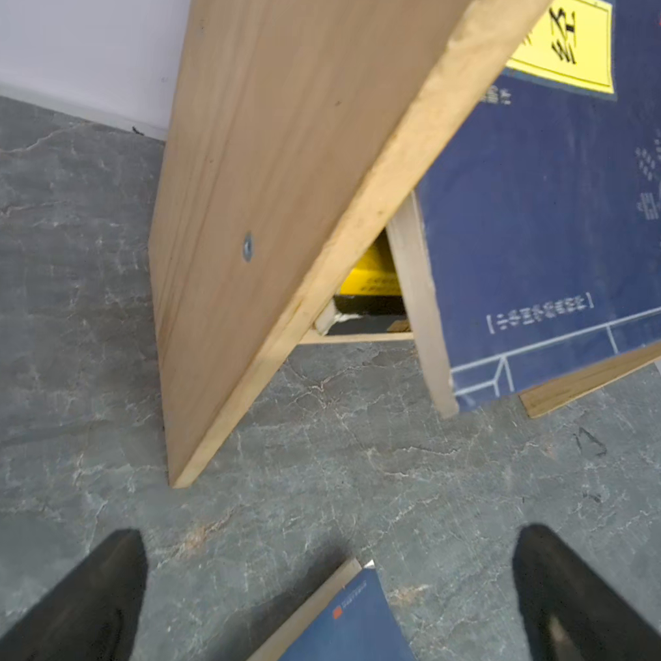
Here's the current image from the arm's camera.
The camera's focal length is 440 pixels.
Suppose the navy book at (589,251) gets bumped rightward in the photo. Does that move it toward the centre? No
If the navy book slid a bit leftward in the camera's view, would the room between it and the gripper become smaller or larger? Smaller
